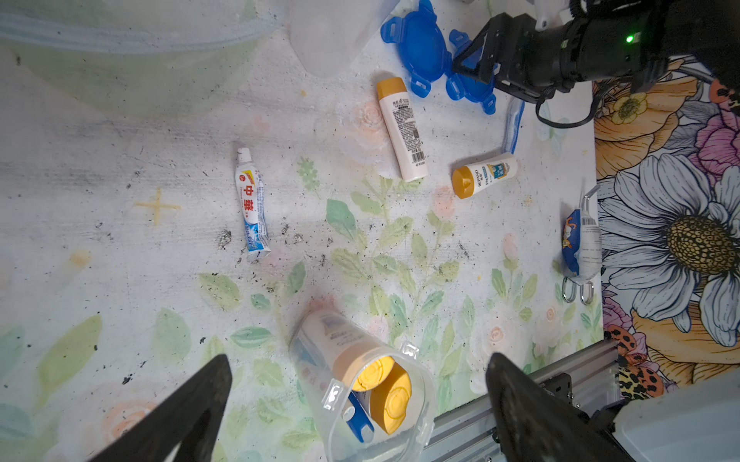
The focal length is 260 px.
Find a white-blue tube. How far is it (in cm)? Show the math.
Pixel: (252, 207)
Opposite edges: (242, 147), (261, 252)
Size in the image = √((261 - 242)² + (252 - 147)²) = 107 px
True size ≈ 9.6 cm
Depth = focal length · true size / size in the image = 260 · 9.6 / 107 = 23.3 cm
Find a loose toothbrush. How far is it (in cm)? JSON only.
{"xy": [512, 124], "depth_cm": 43.7}
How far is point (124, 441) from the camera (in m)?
0.06
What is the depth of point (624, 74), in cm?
25.3
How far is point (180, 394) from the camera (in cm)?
7.4
